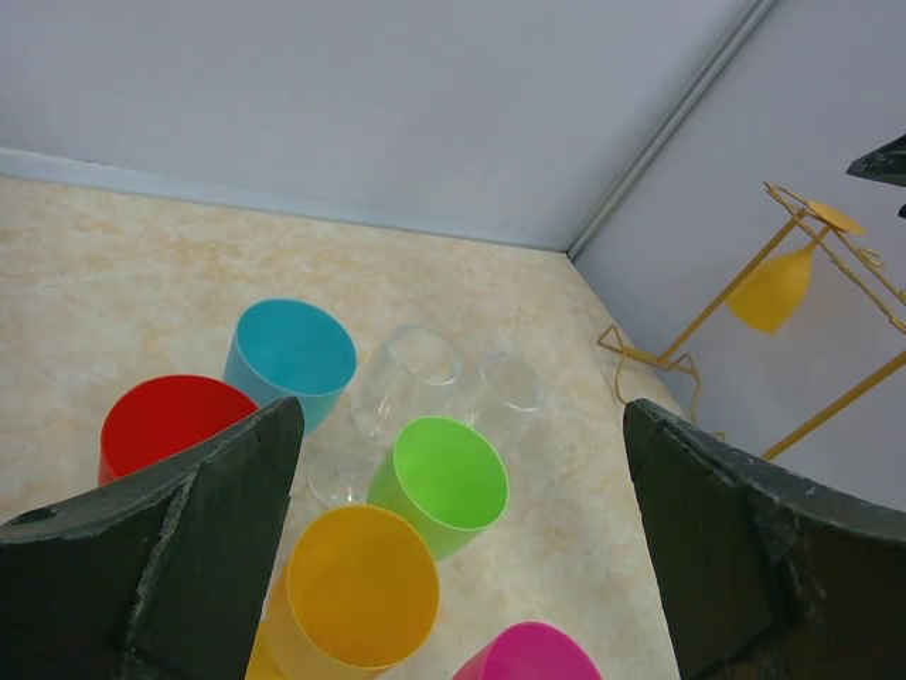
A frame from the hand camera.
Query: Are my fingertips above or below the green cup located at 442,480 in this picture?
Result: above
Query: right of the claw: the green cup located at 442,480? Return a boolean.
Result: false
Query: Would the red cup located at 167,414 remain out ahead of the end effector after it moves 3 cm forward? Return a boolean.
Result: true
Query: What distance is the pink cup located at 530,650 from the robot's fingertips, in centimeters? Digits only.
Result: 23.6
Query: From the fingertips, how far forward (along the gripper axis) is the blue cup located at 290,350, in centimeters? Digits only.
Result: 17.8
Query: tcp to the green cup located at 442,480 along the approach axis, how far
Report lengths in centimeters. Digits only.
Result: 10.2
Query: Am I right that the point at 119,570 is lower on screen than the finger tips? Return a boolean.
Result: true
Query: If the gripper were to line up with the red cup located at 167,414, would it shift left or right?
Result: left
